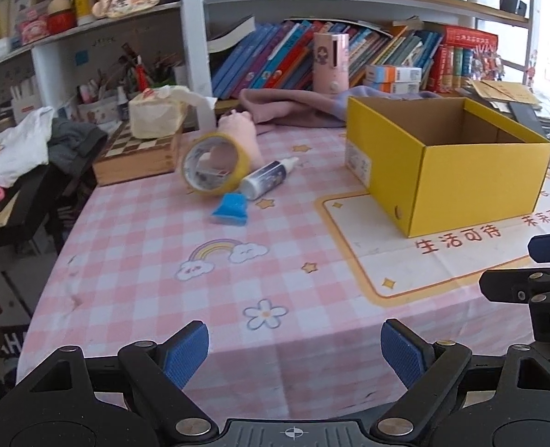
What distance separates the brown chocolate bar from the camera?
no brown chocolate bar visible
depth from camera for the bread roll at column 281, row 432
no bread roll in view
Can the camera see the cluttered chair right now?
yes
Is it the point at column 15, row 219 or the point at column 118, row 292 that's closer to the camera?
the point at column 118, row 292
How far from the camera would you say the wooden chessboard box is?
54.3 centimeters
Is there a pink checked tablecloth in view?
yes
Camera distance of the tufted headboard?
not visible
